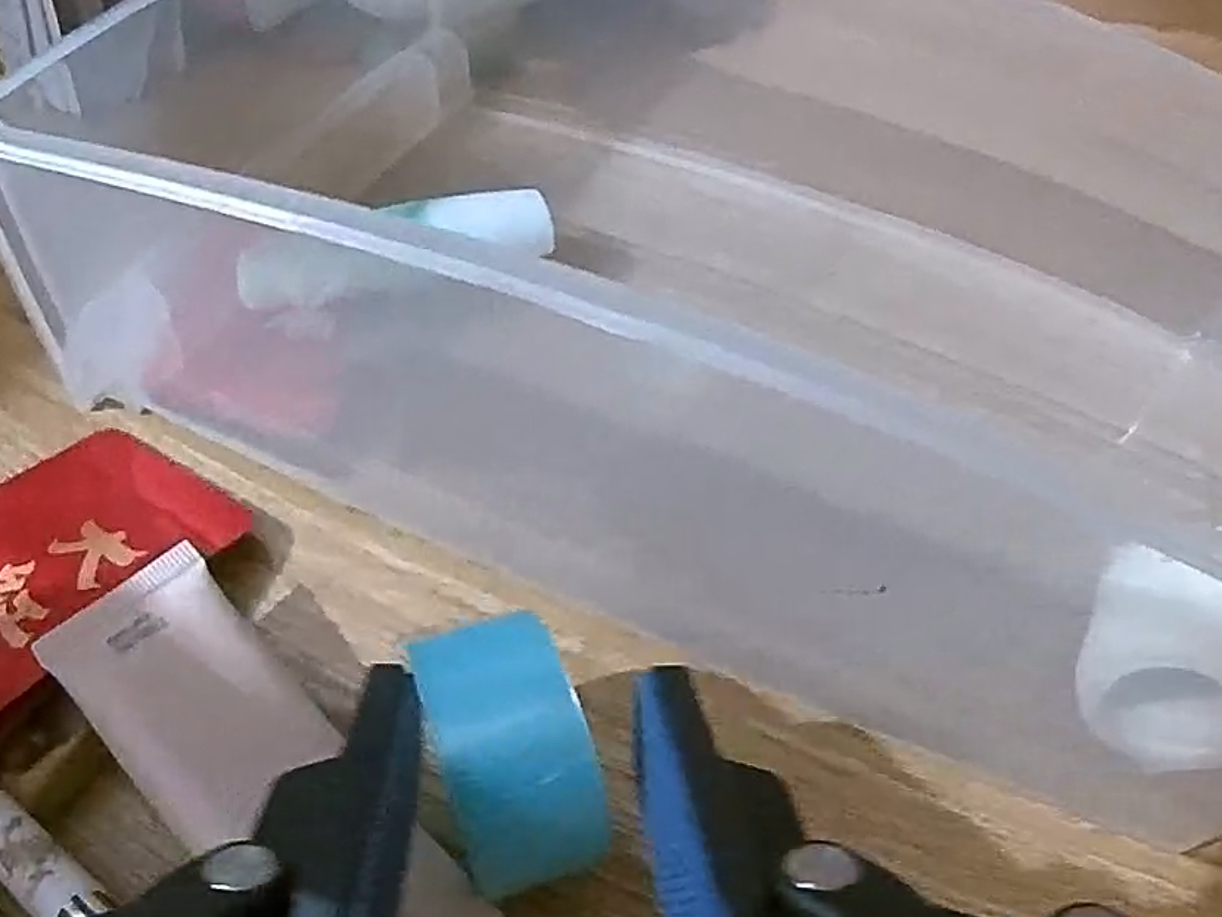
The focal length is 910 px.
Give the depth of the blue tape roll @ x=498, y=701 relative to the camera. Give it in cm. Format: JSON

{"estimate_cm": 10.9}

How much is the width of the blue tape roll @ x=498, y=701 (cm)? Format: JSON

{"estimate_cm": 1.9}

